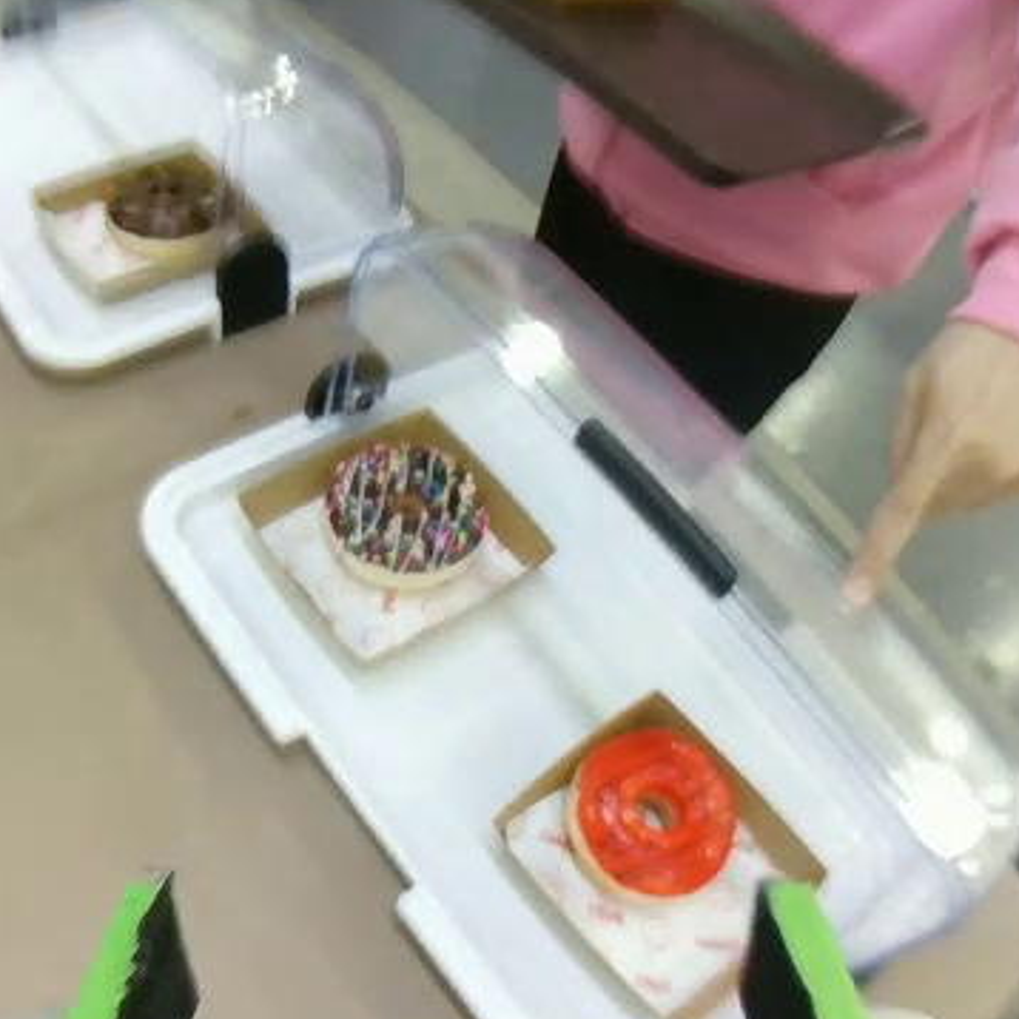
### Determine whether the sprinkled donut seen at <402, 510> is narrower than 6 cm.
nope

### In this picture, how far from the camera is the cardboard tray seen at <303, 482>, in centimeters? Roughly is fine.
approx. 60 cm

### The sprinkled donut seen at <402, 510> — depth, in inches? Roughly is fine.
approx. 23 in

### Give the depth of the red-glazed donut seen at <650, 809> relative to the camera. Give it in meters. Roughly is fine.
approx. 0.54 m

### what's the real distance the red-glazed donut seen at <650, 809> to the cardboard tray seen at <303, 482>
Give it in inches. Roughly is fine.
approx. 11 in

